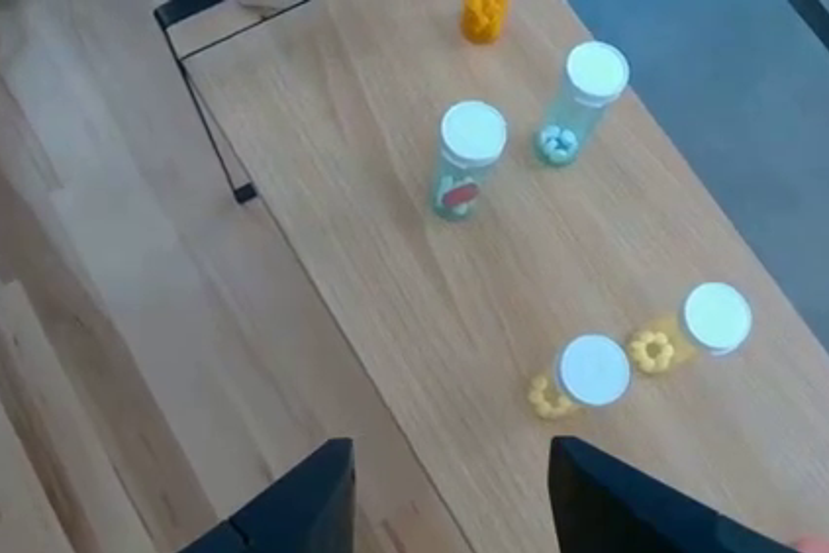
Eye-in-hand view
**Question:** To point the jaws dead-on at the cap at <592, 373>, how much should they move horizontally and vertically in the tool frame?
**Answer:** Move the gripper 59 millimeters right and 33 millimeters down.

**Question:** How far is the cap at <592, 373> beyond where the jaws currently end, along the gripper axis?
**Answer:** 120 millimeters more.

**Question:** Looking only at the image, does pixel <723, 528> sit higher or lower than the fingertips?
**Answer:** Pixel <723, 528> is lower in the image.

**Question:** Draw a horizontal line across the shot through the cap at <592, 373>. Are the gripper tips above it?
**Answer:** No.

